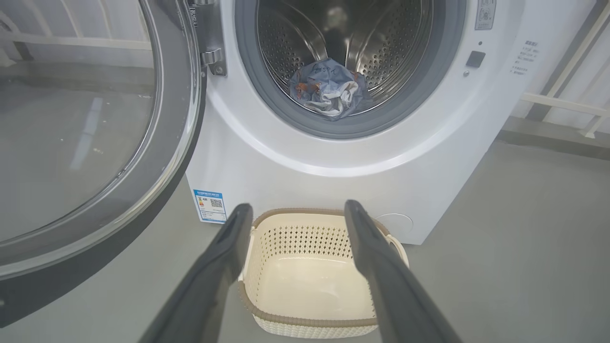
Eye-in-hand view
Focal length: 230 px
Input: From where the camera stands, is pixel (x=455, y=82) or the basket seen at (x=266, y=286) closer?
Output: Between pixel (x=455, y=82) and the basket seen at (x=266, y=286), the one more in the foreground is pixel (x=455, y=82).
